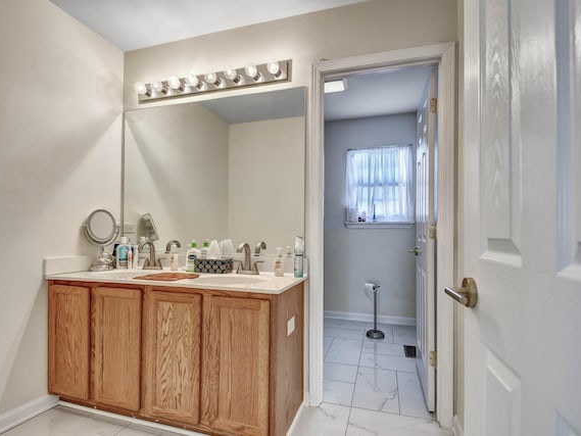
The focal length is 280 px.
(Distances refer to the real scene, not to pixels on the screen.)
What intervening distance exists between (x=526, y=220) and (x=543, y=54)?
0.25 metres

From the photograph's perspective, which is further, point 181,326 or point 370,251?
point 370,251

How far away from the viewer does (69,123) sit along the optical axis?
6.71ft

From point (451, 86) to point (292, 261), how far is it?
149 centimetres

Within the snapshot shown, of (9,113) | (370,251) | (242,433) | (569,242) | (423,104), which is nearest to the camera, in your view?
(569,242)

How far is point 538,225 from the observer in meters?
0.42

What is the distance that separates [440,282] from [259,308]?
1108mm

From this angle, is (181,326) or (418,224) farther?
(418,224)

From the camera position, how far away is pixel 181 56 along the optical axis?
7.59 ft

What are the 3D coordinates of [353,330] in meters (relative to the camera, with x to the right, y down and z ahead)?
(0.72, 1.28, 3.20)

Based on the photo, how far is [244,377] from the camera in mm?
1455

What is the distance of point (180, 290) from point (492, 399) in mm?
1451

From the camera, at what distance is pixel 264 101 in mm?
2096

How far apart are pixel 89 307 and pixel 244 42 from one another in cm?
210

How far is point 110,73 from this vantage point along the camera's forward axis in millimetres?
2358

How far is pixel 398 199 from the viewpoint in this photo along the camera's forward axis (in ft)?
11.0

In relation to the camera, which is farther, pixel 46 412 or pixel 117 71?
pixel 117 71

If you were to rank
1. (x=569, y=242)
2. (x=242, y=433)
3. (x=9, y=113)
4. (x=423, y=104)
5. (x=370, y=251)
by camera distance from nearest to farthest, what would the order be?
(x=569, y=242) → (x=242, y=433) → (x=9, y=113) → (x=423, y=104) → (x=370, y=251)

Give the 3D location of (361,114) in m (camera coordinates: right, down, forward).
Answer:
(0.88, -1.27, 3.45)

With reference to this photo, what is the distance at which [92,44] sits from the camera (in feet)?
7.23

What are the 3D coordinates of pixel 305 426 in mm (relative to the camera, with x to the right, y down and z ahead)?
(92, 1220, 1655)

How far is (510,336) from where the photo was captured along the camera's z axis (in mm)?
500

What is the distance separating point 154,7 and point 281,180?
1.45 metres
